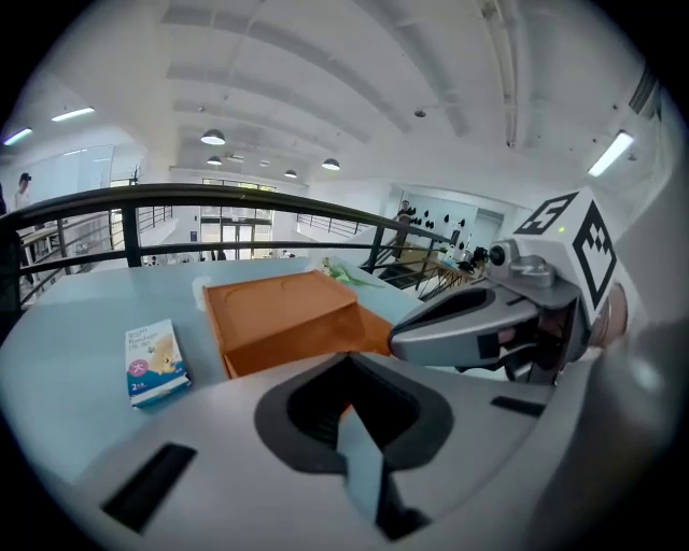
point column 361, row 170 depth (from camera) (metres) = 4.5
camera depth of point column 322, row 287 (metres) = 0.3
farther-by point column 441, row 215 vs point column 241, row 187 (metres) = 4.3
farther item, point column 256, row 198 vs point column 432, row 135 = point column 432, row 135
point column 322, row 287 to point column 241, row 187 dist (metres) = 0.5
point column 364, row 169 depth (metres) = 4.4
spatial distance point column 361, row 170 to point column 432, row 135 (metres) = 2.3
